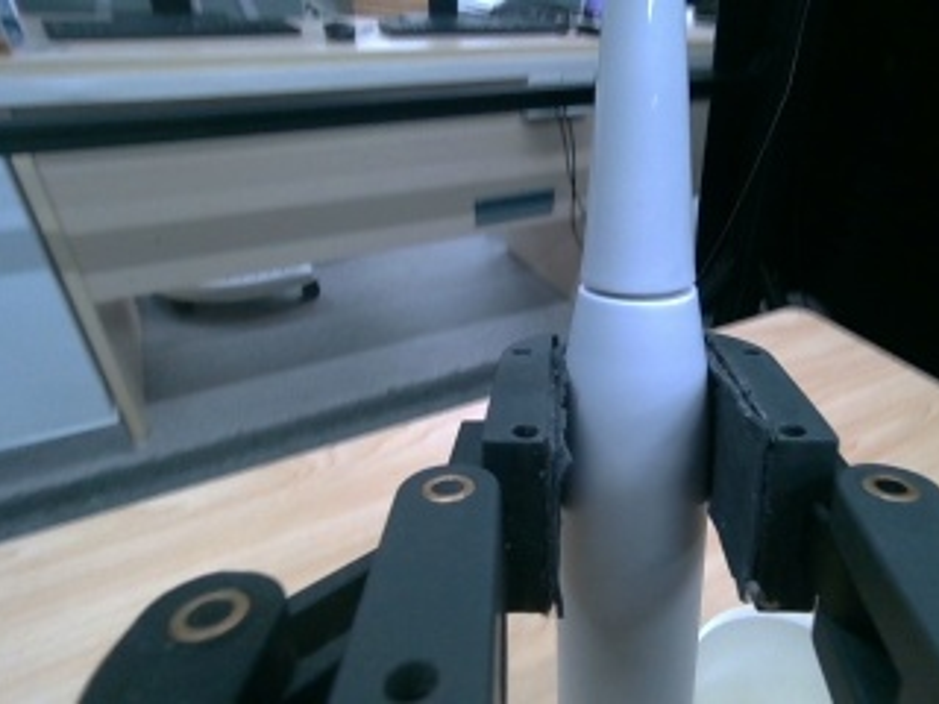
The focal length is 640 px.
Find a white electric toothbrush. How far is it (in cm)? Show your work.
Pixel: (635, 511)
Edges: (568, 351), (703, 353)
Apparent span = sqrt((703 - 568)^2 + (353 - 351)^2) = 135 px
Actual span ≈ 2.0 cm
Depth = focal length * actual span / apparent span = 640 * 2.0 / 135 = 9.5 cm
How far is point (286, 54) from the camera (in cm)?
103.5
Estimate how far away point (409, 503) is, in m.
0.068
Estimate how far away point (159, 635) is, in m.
0.053
